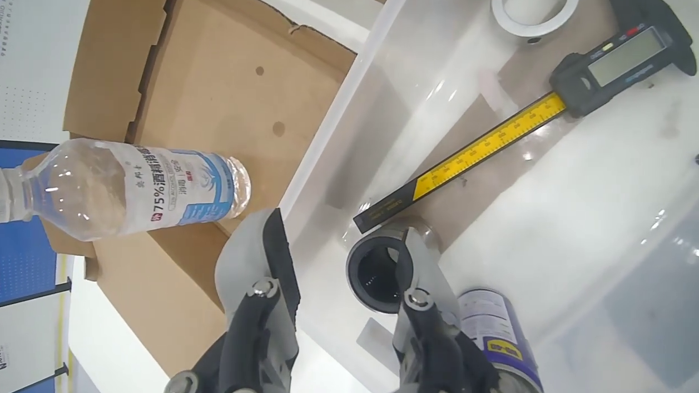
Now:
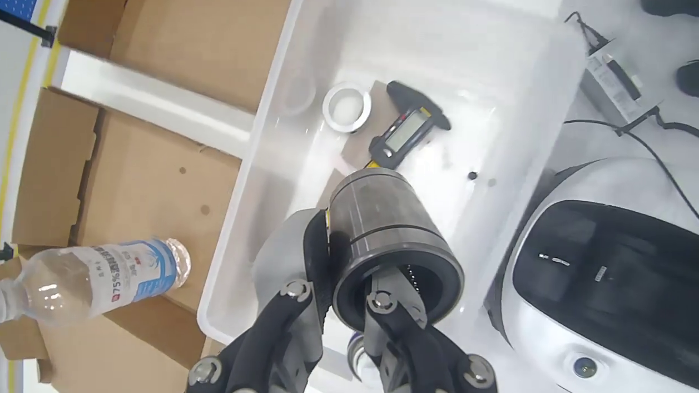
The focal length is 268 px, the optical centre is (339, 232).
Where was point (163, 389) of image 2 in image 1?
[198, 328]
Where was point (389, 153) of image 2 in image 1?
[589, 86]
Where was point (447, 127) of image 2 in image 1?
[690, 70]
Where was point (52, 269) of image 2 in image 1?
[85, 164]
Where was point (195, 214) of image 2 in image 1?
[266, 132]
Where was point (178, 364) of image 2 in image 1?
[218, 308]
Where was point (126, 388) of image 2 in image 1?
[163, 311]
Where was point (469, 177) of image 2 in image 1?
[696, 160]
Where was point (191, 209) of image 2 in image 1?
[262, 124]
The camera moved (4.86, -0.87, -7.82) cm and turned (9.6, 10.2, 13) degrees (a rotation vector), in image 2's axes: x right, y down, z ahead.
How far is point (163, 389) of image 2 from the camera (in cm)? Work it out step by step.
In image 1: (198, 328)
Lens distortion: too large to triangulate
Depth by eye ~ 29.3 cm
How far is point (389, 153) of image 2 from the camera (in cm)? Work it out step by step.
In image 1: (589, 86)
Lens distortion: too large to triangulate
Depth by eye ~ 25.4 cm
